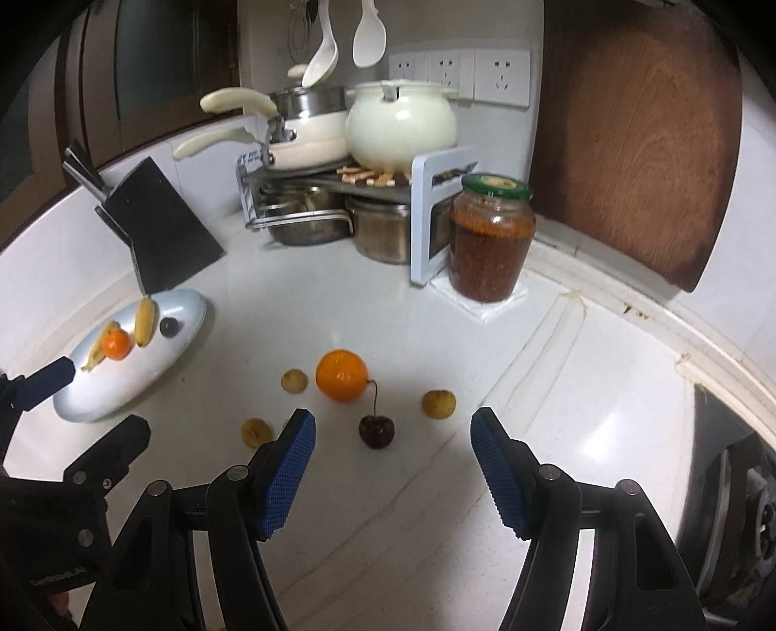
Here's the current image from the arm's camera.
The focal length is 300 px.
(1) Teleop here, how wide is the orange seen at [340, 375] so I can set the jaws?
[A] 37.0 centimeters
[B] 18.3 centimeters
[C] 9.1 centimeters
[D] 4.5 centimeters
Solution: D
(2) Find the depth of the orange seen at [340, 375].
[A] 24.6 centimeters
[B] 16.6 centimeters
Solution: A
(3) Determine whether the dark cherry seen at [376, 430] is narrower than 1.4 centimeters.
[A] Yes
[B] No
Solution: B
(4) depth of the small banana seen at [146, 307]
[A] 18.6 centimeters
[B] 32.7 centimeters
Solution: B
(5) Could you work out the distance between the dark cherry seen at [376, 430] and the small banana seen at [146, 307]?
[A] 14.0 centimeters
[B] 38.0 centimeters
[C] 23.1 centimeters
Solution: B
